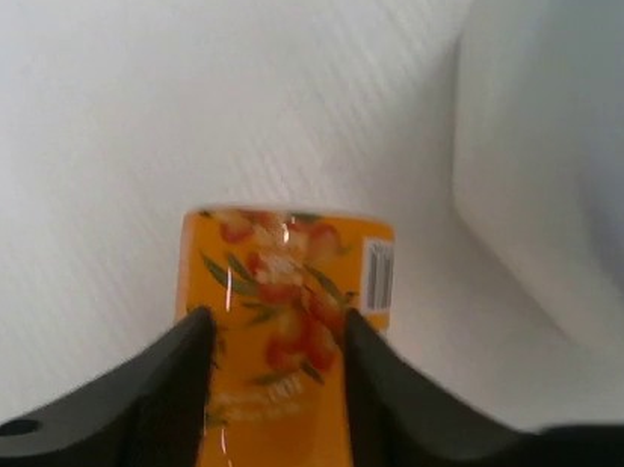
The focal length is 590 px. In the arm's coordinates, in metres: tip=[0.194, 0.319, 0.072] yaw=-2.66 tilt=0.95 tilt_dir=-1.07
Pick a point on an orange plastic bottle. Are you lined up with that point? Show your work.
Orange plastic bottle: at (278, 383)
Where the gripper would land if lowered straight down: (276, 322)
Offset right in the picture ≈ 0.002 m
Offset up in the picture ≈ -0.013 m
Picture right, in the arm's axes = (cos(yaw), sin(yaw)) = (cos(-2.66), sin(-2.66)) = (-0.886, -0.463)
Picture up, in the arm's axes = (-sin(yaw), cos(yaw)) = (0.463, -0.886)
Move = offset right × picture right + offset up × picture up = 0.002 × (-0.886, -0.463) + (-0.013) × (0.463, -0.886) = (-0.008, 0.011) m
New position = tip + move = (0.194, 0.319) + (-0.008, 0.011) = (0.186, 0.330) m
Distance to move = √((-0.008)² + 0.011²) = 0.014 m
Lined up (within 0.02 m)? 0.014 < 0.02, so yes
